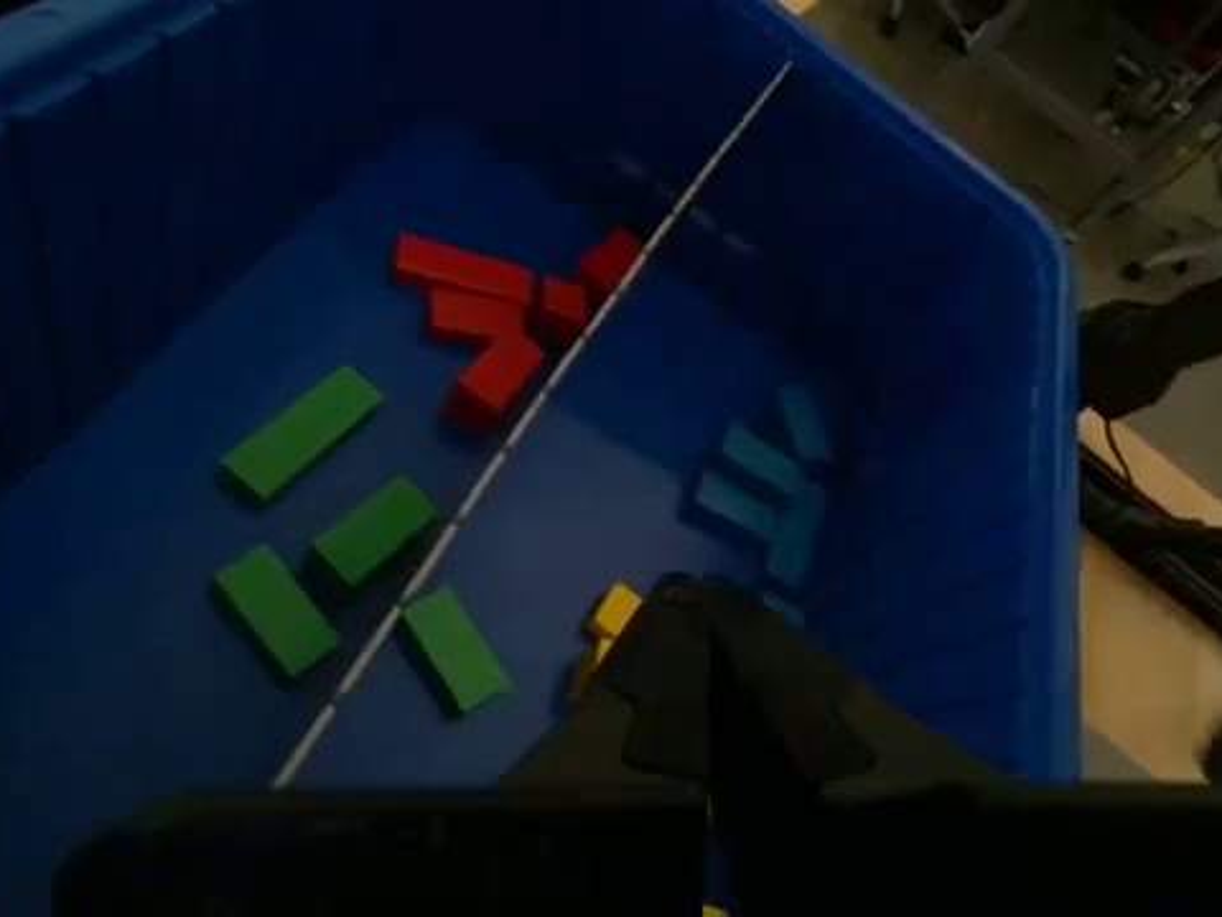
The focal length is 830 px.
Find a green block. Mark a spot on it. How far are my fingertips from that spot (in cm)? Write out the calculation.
Where the fingertips would meet: pixel (703, 610), depth ≈ 11.0 cm
Green block: pixel (273, 457), depth ≈ 41.4 cm
Ahead = object depth − fingertip depth = 41.4 − 11.0 = 30.4 cm
Right of the fingertips ≈ -18.8 cm
Down from the fingertips ≈ -2.4 cm
Straight-line distance = √(ahead² + right² + down²) = √(30.4² + (-18.8)² + (-2.4)²) = 35.8 cm
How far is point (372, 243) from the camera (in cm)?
52.1
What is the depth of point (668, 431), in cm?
55.3
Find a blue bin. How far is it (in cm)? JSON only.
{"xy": [120, 187], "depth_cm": 31.5}
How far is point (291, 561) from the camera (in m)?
0.407
